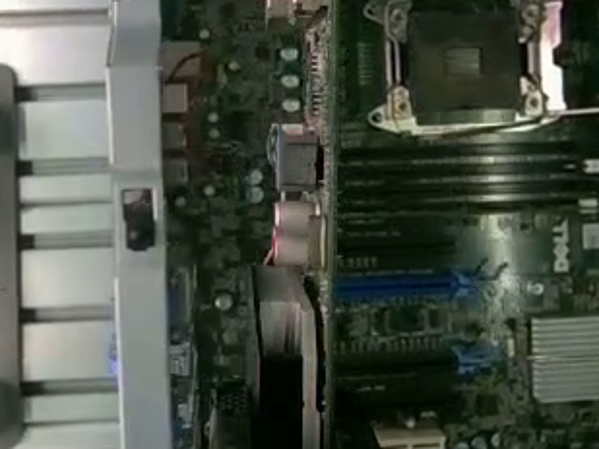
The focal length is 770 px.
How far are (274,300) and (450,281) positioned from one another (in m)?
0.272

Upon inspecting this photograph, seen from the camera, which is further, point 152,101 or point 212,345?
point 212,345

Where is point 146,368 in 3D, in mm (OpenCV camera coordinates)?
(-50, 46, 246)

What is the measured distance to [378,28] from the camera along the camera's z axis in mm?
396

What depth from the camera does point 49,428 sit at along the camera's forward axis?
16.32 inches

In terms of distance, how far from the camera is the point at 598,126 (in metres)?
0.413

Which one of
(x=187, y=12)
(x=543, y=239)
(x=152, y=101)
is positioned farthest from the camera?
(x=543, y=239)

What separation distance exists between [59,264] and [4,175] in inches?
2.20

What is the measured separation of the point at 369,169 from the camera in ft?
1.311

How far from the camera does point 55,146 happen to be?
15.89 inches

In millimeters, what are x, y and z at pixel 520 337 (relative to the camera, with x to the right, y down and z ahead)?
(117, 60, 416)

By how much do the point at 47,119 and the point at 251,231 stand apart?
12.6cm

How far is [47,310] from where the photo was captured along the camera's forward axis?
409 millimetres

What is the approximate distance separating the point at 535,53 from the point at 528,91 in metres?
0.020

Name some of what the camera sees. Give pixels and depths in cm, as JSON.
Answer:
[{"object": "motherboard", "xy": [508, 291], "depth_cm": 41.4}, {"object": "gpu", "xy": [285, 386], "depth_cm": 14.0}]

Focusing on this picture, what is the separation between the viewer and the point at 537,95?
0.401m

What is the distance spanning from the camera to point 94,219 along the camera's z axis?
40.8 centimetres

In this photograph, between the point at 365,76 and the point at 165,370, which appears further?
the point at 365,76
